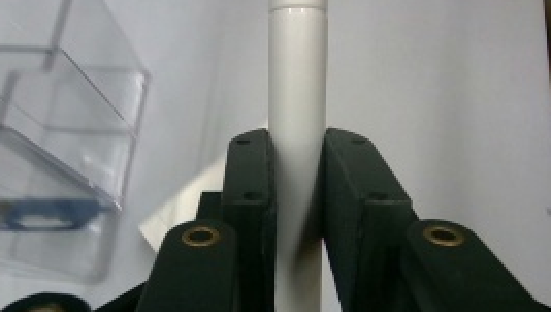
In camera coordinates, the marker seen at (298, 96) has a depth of 9.5 cm.
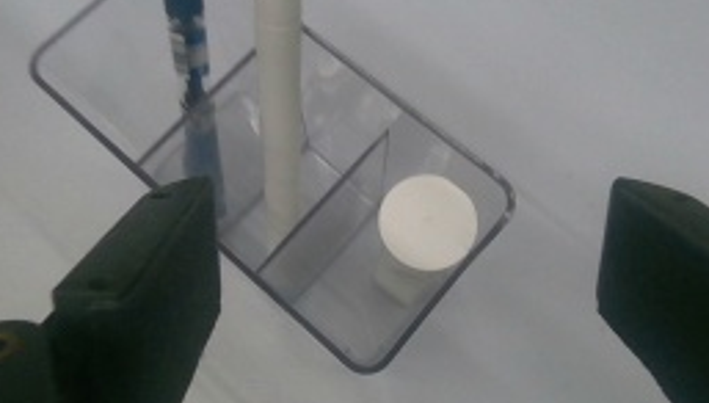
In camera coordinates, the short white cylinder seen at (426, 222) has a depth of 16.8 cm.
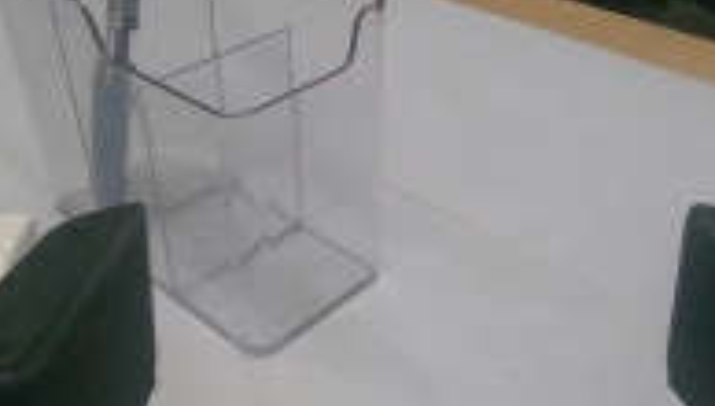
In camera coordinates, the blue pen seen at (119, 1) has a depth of 26.2 cm.
